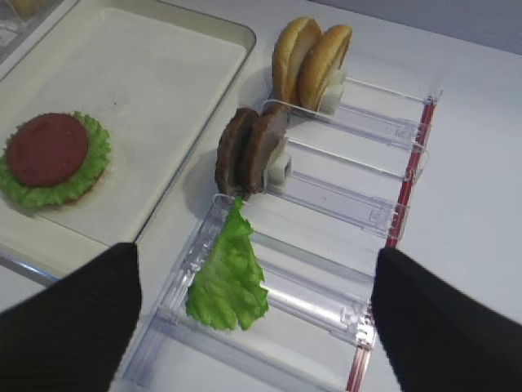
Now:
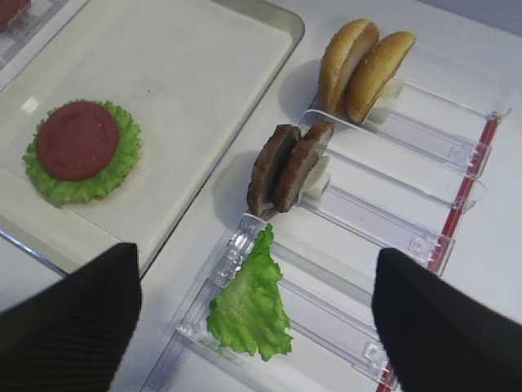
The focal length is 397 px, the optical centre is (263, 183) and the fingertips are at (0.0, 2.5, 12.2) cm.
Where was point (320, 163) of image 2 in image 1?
[281, 144]
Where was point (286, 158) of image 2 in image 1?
[248, 136]
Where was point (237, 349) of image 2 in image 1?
[218, 328]
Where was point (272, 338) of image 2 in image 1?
[250, 299]
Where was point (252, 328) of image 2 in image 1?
[230, 297]
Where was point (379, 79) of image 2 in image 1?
[324, 64]
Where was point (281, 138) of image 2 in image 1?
[242, 117]
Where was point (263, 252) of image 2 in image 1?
[234, 215]
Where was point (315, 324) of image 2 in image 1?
[289, 297]
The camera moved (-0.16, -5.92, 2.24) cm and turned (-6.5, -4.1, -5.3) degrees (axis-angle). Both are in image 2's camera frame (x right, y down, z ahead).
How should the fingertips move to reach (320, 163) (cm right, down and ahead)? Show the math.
Same point in image 1: (281, 144)
Lens distortion: small
Corrected for the turn = (281, 144) rotated by (6.5, 4.1, 5.3) degrees = (316, 101)
Disparity in y = 101 − 163 = -62 px
Pixels from centre = 101 − 183 = -82 px
Depth = (focal length × move down − pixels from centre × move ahead) ÷ disparity = (397 × (-5.92) − (-82) × 2.24) ÷ (-62) = (-2350.24 − (-183.68)) ÷ (-62) = -2166.56 ÷ (-62) = 34.9 cm
Right of the camera = (x − centre x) × depth ÷ focal length = (320 − 263) × 34.9 ÷ 397 = 5.0 cm
Down from the camera = (y − centre y) × depth ÷ focal length = (163 − 183) × 34.9 ÷ 397 = -1.8 cm
Offset = (right, down, depth) − fingertips = (5.0, -1.8, 34.9) − (0.0, 2.5, 12.2) = (5.0, -4.3, 22.7) cm
If I closed now, would that point be between the fingertips? no
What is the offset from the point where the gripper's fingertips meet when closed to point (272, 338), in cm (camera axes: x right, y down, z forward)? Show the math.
Same point in image 1: (250, 299)
Lens distortion: small
Corrected for the turn = (250, 299) rotated by (6.5, 4.1, 5.3) degrees = (270, 251)
Disparity in y = 251 − 338 = -87 px
Pixels from centre = 251 − 183 = 68 px
Depth = (focal length × move down − pixels from centre × move ahead) ÷ disparity = (397 × (-5.92) − 68 × 2.24) ÷ (-87) = (-2350.24 − 152.32) ÷ (-87) = -2502.56 ÷ (-87) = 28.8 cm
Right of the camera = (x − centre x) × depth ÷ focal length = (272 − 263) × 28.8 ÷ 397 = 0.7 cm
Down from the camera = (y − centre y) × depth ÷ focal length = (338 − 183) × 28.8 ÷ 397 = 11.2 cm
Offset = (right, down, depth) − fingertips = (0.7, 11.2, 28.8) − (0.0, 2.5, 12.2) = (0.7, 8.7, 16.6) cm
If I closed now, would that point be between the fingertips? no
